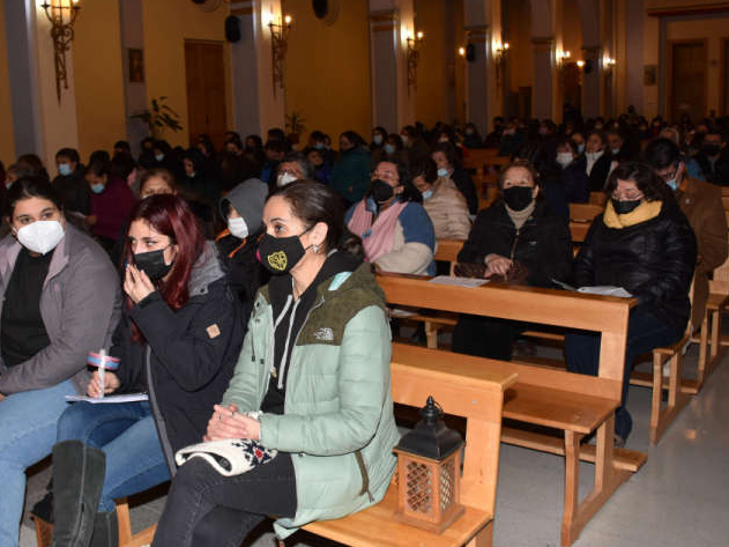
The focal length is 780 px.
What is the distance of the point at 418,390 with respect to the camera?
105 inches

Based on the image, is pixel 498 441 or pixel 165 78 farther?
pixel 165 78

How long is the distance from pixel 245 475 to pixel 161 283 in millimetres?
810

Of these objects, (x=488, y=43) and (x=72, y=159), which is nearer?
(x=72, y=159)

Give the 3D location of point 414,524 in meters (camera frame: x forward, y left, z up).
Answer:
(2.34, -0.15, -0.74)

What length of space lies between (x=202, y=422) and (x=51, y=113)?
22.7 feet

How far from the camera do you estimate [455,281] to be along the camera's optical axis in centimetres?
384

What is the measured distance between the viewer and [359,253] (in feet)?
8.32

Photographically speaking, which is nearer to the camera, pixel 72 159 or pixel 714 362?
pixel 714 362

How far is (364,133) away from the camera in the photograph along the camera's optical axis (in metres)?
19.3

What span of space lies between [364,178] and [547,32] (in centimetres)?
1192

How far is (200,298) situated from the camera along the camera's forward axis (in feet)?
8.71

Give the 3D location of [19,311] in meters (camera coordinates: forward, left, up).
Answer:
(3.13, 1.41, -0.16)

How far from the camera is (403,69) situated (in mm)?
13816

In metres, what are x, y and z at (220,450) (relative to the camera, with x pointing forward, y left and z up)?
(2.24, 0.41, -0.51)

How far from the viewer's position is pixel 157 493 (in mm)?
3555

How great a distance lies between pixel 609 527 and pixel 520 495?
16.5 inches

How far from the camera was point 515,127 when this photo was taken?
42.9ft

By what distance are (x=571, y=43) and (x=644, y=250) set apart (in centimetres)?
2467

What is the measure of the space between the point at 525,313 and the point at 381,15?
36.5 feet

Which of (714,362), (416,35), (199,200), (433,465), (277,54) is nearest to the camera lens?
(433,465)

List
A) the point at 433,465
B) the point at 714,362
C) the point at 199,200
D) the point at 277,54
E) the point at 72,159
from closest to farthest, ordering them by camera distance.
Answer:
the point at 433,465 < the point at 199,200 < the point at 714,362 < the point at 72,159 < the point at 277,54

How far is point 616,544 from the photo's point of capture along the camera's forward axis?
3.11m
